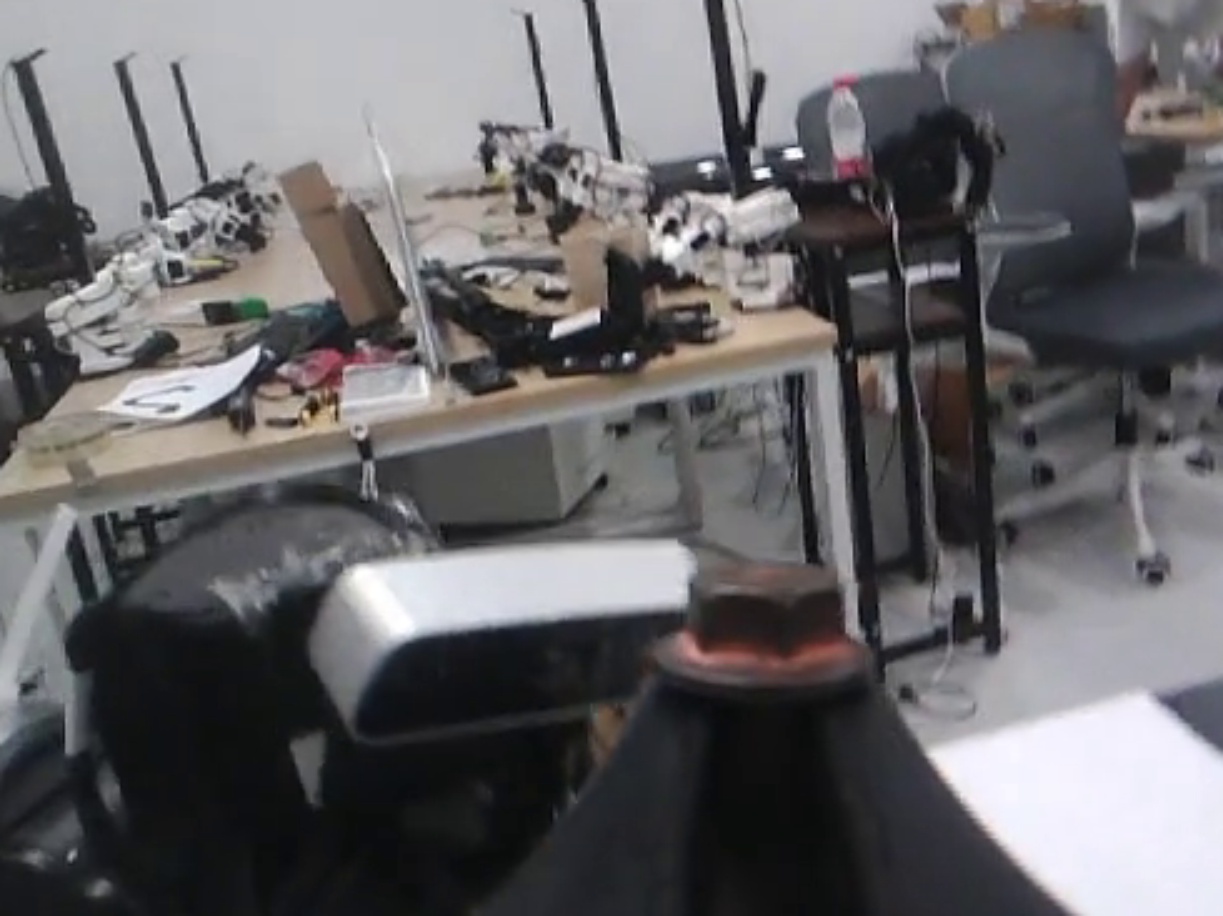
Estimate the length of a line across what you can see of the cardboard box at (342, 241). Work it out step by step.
True size ~ 29.8 cm
Edges: (304, 166), (382, 320)
Size in pixels = sqrt((382 - 304)**2 + (320 - 166)**2) = 173 px
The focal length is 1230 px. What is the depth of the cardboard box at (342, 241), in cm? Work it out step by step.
Depth = focal length * true size / size in pixels = 1230 * 29.8 / 173 = 211.9 cm
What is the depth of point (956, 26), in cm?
469.0
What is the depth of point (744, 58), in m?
2.168
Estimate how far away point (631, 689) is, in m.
0.235
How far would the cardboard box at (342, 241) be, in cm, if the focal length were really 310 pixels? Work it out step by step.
Depth = focal length * true size / size in pixels = 310 * 29.8 / 173 = 53.4 cm
